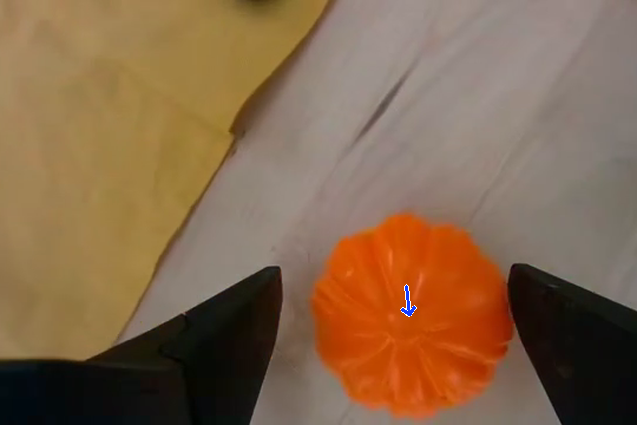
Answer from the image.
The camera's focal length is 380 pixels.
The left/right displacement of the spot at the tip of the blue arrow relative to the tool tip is 3 mm right.
